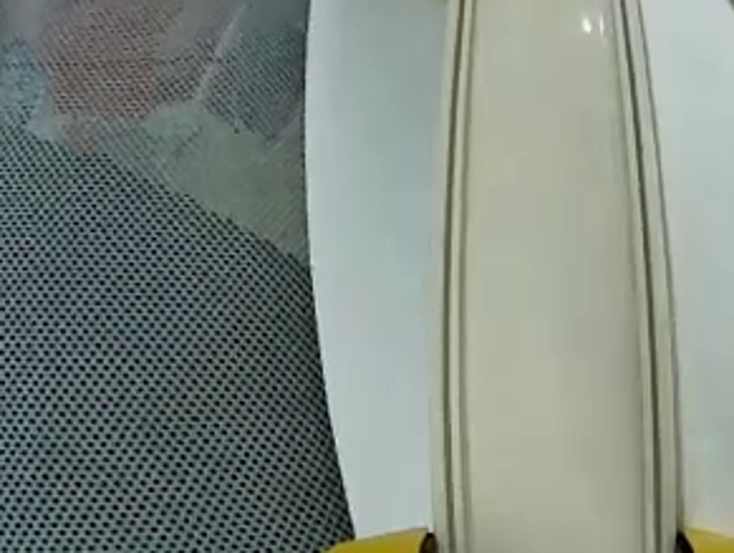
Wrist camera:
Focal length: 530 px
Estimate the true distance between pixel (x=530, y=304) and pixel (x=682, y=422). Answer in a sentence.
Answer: That's roughly 4.7 cm.
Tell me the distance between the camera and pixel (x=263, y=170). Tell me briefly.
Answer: Roughly 26.6 cm from the viewpoint.
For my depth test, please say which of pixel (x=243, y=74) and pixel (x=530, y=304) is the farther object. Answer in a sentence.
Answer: The more distant is pixel (x=243, y=74).
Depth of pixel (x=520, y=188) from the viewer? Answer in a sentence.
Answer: Pixel (x=520, y=188) sits about 13.3 cm away.
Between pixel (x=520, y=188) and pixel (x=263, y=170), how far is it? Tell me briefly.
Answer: Just about 16.5 cm.
